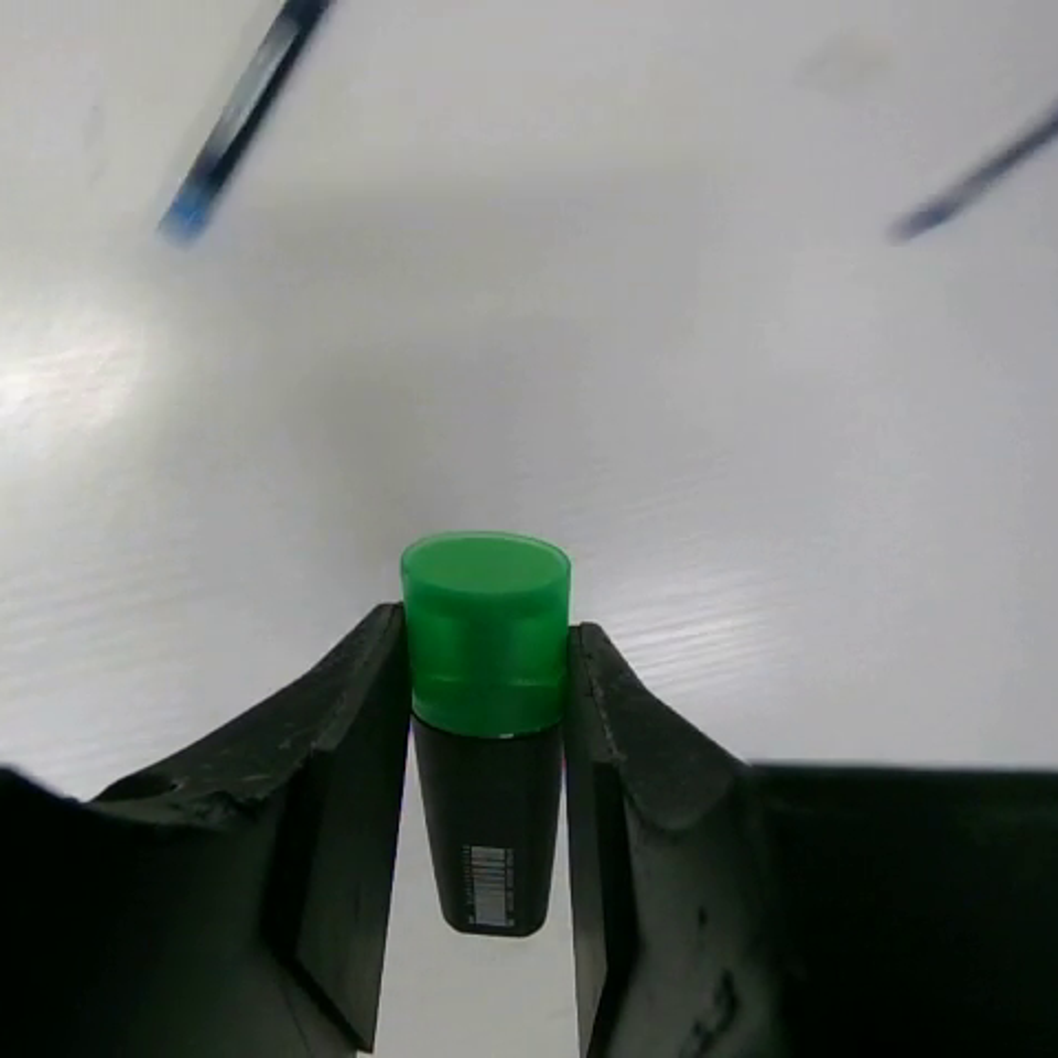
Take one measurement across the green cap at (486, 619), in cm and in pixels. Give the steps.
Actual size ≈ 3.5 cm
Opposite edges: (486, 534), (486, 737)
Size in pixels = 737 − 534 = 203 px
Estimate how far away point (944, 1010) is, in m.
0.029
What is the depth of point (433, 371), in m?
0.286
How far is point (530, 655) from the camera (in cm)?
14.0
